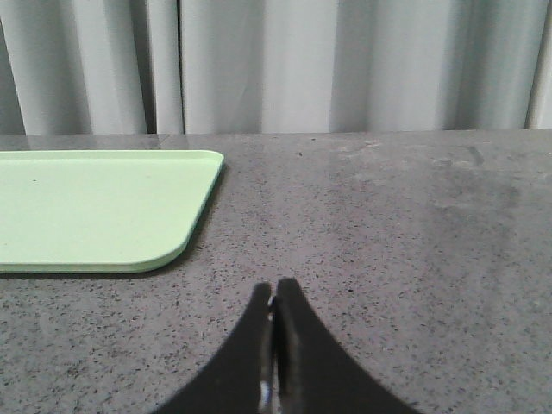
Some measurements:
the spot at (98, 204) observed depth:
40.9cm
sensor-to-spot at (284, 389) distance:
8.4cm
straight-line distance the spot at (303, 67) to the spot at (98, 204):
36.6cm
